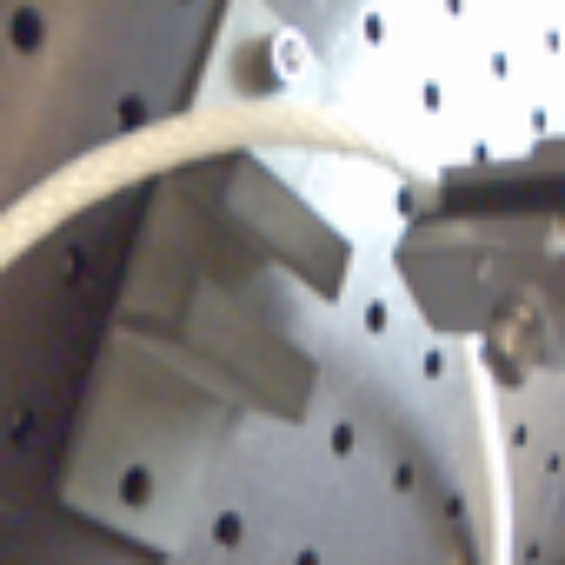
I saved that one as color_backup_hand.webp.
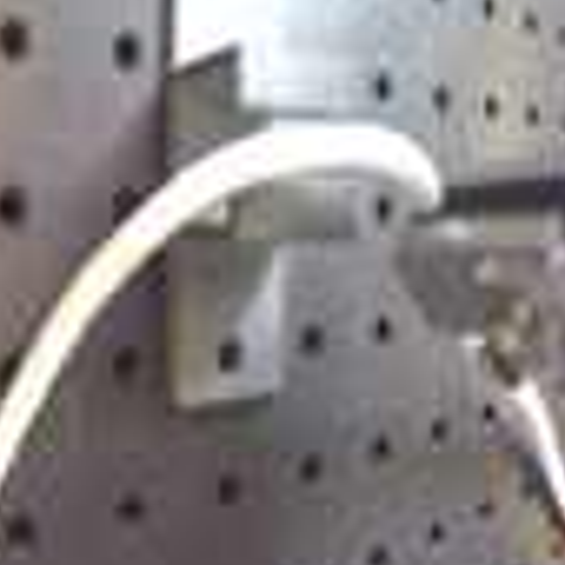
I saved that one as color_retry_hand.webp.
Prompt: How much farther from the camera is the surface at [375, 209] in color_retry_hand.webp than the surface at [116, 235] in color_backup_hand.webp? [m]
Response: 0.061 m

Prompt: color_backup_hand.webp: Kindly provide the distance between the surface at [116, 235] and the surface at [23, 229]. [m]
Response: ~0.022 m

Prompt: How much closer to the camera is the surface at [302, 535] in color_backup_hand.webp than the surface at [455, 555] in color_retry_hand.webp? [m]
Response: 0.048 m

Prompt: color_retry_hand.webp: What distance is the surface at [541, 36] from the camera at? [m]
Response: ~0.224 m

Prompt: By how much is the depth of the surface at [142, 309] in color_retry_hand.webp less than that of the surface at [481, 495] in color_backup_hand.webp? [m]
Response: 0.057 m

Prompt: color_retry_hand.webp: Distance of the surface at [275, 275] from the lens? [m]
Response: ~0.155 m

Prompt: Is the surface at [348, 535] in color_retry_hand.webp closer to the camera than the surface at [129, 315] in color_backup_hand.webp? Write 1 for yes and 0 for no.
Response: 0

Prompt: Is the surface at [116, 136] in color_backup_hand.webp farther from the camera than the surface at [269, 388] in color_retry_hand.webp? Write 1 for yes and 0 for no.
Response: 0

